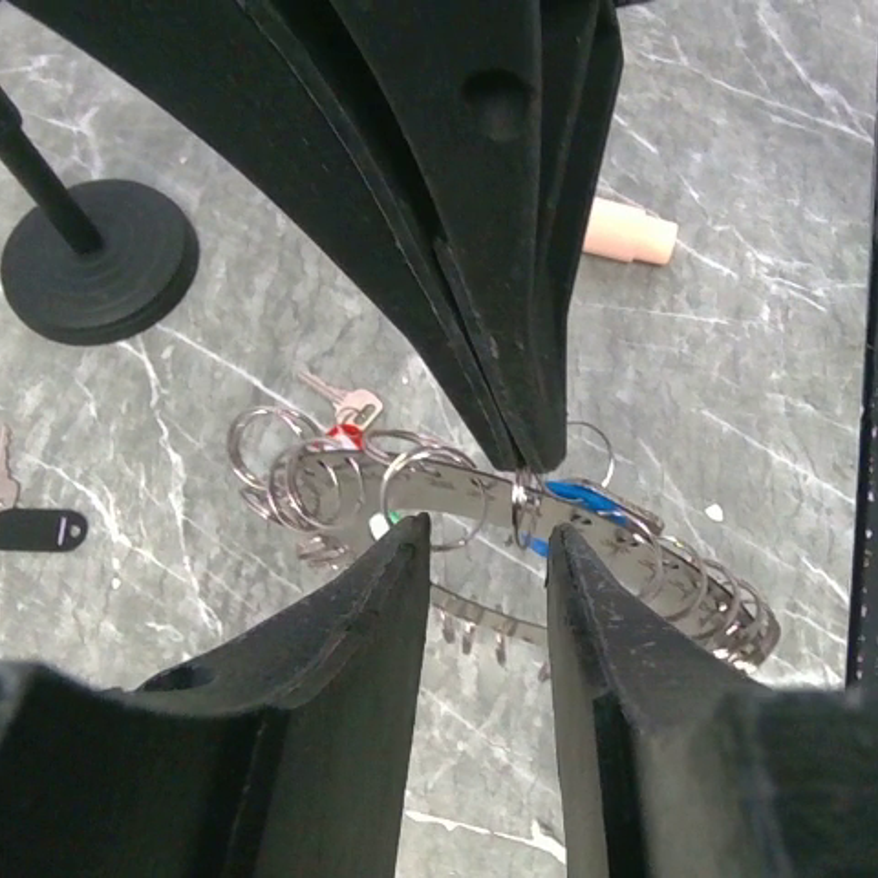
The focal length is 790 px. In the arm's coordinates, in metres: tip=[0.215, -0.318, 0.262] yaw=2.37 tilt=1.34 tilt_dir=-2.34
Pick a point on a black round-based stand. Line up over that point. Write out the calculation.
Black round-based stand: pixel (88, 297)
Where the gripper would land: (511, 711)
Gap right in the image ≈ -0.242 m
Gap up in the image ≈ 0.214 m
Image right, in the arm's axes = (cos(yaw), sin(yaw)) = (cos(2.37), sin(2.37)) = (-0.717, 0.697)
Image up, in the arm's axes = (-sin(yaw), cos(yaw)) = (-0.697, -0.717)
Move = gap right × image right + gap up × image up = -0.242 × (-0.717, 0.697) + 0.214 × (-0.697, -0.717) = (0.024, -0.322) m
Target = tip + move = (0.215, -0.318) + (0.024, -0.322) = (0.239, -0.640) m
Length of the move = √(0.024² + (-0.322)²) = 0.323 m
Lined up to begin with (within 0.02 m)? 0.323 ≥ 0.02, so no
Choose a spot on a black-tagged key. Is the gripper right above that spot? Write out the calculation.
Black-tagged key: pixel (24, 529)
Where the gripper would land: (511, 711)
Gap right in the image ≈ -0.250 m
Gap up in the image ≈ 0.082 m
Image right, in the arm's axes = (cos(yaw), sin(yaw)) = (cos(2.37), sin(2.37)) = (-0.717, 0.697)
Image up, in the arm's axes = (-sin(yaw), cos(yaw)) = (-0.697, -0.717)
Move = gap right × image right + gap up × image up = -0.250 × (-0.717, 0.697) + 0.082 × (-0.697, -0.717) = (0.122, -0.233) m
Target = tip + move = (0.215, -0.318) + (0.122, -0.233) = (0.337, -0.551) m
Length of the move = √(0.122² + (-0.233)²) = 0.263 m
Lined up (within 0.02 m)? 0.263 ≥ 0.02, so no
